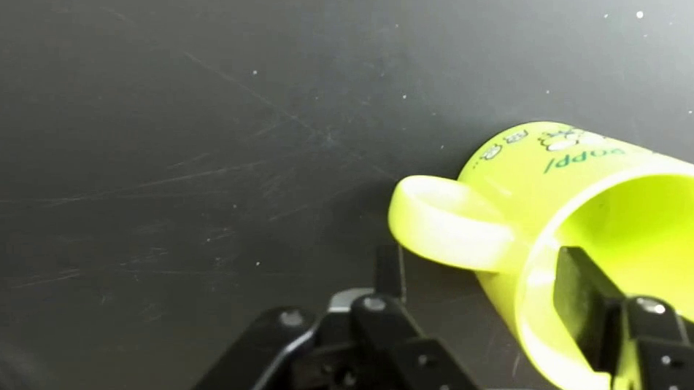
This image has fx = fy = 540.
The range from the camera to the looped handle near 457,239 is 166mm.
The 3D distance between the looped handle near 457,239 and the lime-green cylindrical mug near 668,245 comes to 89mm.
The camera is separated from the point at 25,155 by 233mm.
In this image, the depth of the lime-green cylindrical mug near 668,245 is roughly 192mm.
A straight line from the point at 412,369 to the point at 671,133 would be 217mm long.
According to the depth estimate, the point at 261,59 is 227mm from the camera.
